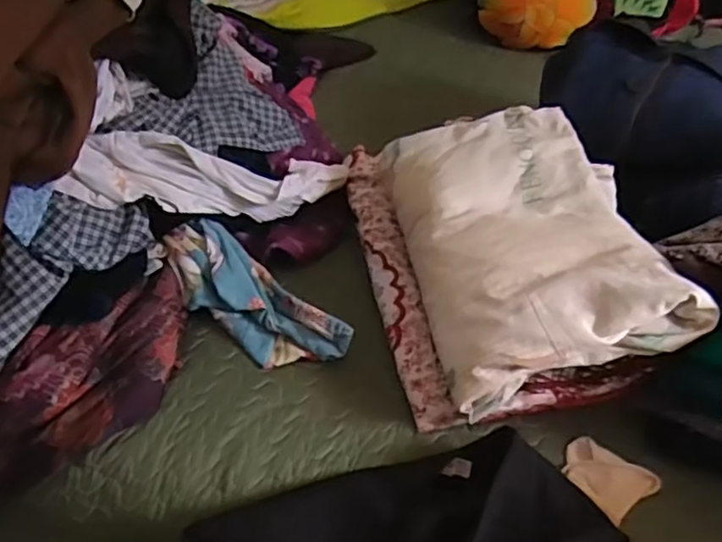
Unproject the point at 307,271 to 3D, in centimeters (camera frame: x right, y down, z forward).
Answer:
(-6.6, 0.1, 81.8)

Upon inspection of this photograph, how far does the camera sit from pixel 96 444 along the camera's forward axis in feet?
2.10

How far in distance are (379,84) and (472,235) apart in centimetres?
71.6

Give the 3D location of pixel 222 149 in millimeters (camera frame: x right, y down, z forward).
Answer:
(-175, -154, 838)

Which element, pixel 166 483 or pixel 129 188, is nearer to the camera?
pixel 166 483

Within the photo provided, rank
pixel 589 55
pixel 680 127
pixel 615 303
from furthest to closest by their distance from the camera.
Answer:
pixel 589 55 > pixel 680 127 > pixel 615 303

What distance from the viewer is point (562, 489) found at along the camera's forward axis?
0.56m

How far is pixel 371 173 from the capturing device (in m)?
0.93

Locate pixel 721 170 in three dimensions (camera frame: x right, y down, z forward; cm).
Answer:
(44.7, -12.4, 80.4)

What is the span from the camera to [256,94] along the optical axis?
2.970 ft

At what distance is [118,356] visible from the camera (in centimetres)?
67.5

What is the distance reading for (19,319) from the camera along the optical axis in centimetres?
66.3

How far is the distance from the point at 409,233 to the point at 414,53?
31.58 inches

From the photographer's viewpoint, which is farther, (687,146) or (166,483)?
(687,146)

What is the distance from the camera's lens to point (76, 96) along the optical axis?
26.40 inches

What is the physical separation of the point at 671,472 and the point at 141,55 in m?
0.74

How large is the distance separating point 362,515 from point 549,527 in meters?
0.16

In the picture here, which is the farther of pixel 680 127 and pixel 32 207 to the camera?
pixel 680 127

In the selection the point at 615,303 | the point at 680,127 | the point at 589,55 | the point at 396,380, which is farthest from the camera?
the point at 589,55

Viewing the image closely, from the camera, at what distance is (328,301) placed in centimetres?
76.3

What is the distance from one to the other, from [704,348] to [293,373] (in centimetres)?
40.4

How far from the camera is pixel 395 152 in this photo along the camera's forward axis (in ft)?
2.77

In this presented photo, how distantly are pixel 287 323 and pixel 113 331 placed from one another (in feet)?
0.59
